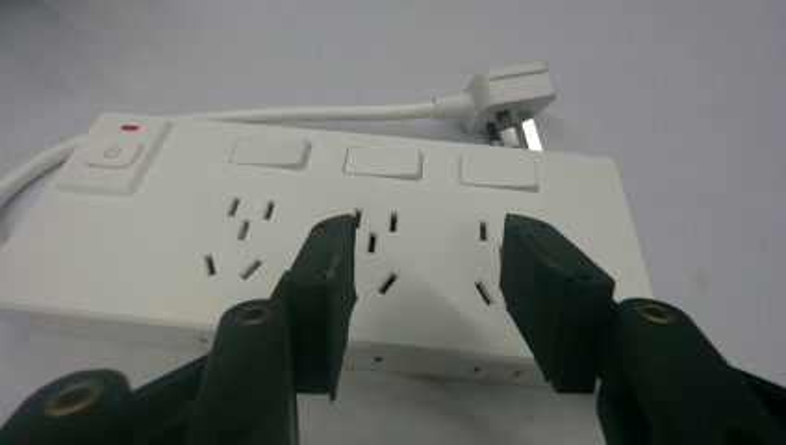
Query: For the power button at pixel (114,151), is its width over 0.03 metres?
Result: no
